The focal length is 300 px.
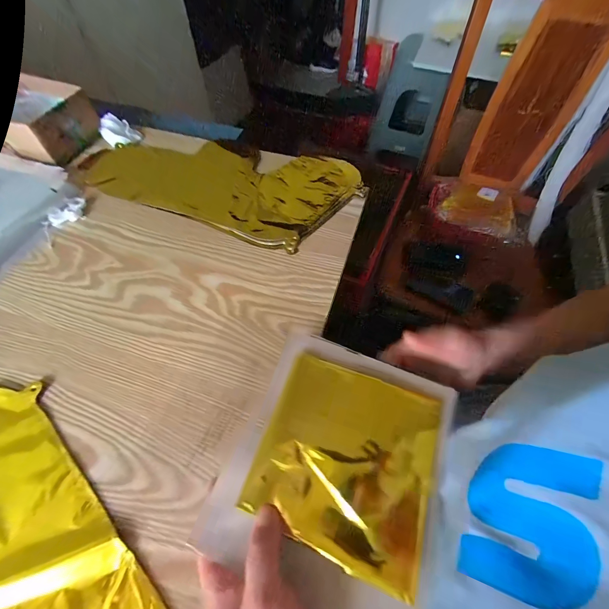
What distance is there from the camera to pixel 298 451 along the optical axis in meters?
0.243

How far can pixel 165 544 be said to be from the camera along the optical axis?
24.6 cm

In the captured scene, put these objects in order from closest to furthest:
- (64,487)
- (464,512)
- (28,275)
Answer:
(464,512) → (64,487) → (28,275)

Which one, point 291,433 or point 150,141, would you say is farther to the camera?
point 150,141

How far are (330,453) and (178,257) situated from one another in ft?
1.027

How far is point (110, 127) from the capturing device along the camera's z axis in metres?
0.537

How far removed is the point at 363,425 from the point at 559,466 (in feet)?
0.437

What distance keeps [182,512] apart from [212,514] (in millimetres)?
45

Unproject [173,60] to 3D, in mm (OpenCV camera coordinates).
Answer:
(-209, -390, 476)

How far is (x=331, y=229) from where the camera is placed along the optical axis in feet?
1.410

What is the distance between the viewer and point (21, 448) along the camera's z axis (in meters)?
0.283

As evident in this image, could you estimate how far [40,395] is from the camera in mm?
310

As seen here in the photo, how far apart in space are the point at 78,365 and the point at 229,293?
0.592 ft

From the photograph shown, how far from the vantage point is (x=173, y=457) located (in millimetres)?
280

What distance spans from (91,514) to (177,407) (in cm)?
10.4

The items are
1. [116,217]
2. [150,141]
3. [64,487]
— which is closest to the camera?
[64,487]

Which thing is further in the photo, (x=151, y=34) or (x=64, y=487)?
(x=151, y=34)

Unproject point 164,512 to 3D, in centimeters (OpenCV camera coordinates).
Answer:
(-12.1, 18.0, 25.8)

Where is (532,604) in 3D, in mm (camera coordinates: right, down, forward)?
(106, 140, 138)

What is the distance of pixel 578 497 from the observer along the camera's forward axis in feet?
0.503

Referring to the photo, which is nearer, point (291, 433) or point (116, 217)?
point (291, 433)

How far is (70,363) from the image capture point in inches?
12.93

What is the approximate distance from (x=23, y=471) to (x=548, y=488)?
0.409m
